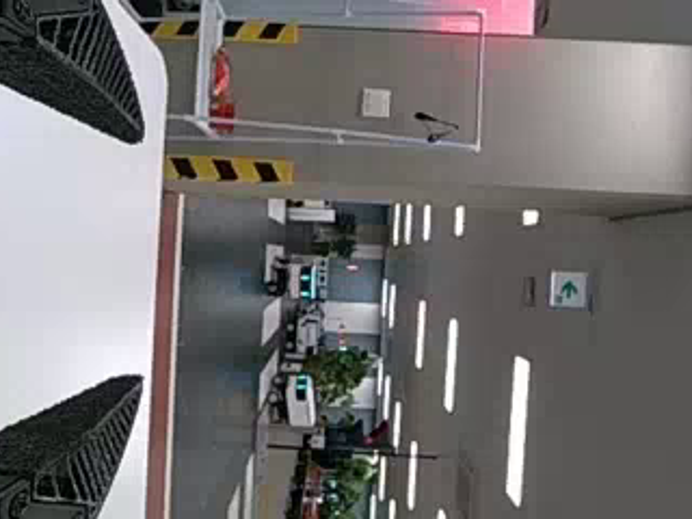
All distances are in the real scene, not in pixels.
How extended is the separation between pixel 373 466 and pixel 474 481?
224.35 inches

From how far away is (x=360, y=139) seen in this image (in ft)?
6.785

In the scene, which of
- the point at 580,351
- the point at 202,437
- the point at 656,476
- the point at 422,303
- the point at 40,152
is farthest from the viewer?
the point at 422,303

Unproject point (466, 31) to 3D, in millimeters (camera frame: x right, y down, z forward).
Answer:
(540, -1031, 2119)

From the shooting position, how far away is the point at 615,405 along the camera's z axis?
277.1 cm

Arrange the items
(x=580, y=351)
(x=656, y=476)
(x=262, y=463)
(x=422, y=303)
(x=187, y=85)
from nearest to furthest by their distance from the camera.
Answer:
(x=187, y=85), (x=656, y=476), (x=580, y=351), (x=262, y=463), (x=422, y=303)

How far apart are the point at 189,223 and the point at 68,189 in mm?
3048

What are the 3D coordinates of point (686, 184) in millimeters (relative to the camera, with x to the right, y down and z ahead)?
(1499, -330, 2100)

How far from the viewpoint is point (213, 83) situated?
6.068ft

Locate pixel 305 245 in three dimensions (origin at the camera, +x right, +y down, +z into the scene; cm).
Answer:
(-75.6, -26.5, 874.4)

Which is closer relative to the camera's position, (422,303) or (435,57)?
(435,57)

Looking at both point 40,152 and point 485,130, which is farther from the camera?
point 485,130

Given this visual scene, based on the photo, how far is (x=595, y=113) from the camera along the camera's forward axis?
82.73 inches

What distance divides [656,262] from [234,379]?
3.981 meters

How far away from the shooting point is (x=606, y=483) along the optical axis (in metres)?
2.801

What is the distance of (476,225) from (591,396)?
3.034 meters

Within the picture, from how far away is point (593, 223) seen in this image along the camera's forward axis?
311.1 cm

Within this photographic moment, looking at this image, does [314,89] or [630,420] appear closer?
[314,89]

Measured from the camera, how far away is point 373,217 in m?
9.039

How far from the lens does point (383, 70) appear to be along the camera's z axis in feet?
6.880

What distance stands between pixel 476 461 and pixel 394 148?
434.1cm

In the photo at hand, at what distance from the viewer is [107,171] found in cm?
44.3

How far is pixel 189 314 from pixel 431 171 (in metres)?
2.178
